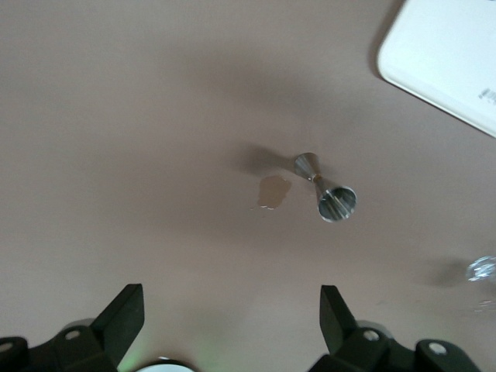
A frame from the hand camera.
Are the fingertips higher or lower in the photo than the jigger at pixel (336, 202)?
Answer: lower
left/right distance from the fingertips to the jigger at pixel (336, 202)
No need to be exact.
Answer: right by 11 cm
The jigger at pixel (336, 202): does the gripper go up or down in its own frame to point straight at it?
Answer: up
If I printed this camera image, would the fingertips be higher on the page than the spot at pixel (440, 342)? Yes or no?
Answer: yes
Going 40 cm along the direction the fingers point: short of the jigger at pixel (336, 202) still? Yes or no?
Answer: no
